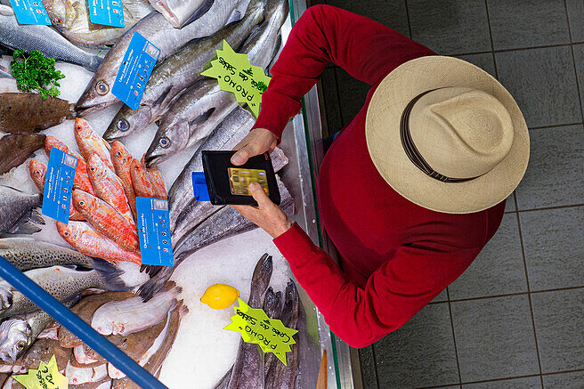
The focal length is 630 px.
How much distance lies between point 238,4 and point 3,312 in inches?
48.1

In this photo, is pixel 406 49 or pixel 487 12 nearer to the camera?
pixel 406 49

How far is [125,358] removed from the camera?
108 cm

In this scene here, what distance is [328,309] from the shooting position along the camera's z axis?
1749mm

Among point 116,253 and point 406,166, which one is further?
point 116,253

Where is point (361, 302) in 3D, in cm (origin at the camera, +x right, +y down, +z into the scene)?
(18, 28, 171)

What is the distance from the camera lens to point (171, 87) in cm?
203

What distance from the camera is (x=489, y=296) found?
131 inches

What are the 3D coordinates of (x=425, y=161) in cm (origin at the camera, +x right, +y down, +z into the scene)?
(30, -8, 148)

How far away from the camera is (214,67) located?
2.05 metres

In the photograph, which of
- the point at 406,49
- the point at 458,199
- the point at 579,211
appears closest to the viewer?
the point at 458,199

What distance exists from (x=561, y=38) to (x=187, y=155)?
7.89 feet

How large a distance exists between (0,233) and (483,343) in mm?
2420

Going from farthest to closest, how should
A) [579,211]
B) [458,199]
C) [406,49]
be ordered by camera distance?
[579,211] > [406,49] > [458,199]

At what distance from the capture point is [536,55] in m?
3.46

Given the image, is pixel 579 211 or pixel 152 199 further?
pixel 579 211

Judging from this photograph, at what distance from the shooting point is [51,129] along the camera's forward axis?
76.9 inches

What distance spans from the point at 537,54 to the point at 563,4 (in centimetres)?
33

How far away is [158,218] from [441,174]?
2.95ft

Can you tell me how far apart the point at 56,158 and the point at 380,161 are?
991mm

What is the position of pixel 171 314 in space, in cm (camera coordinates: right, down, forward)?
(-37, 37, 194)

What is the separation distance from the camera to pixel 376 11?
3.37 m

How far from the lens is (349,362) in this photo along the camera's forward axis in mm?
1951
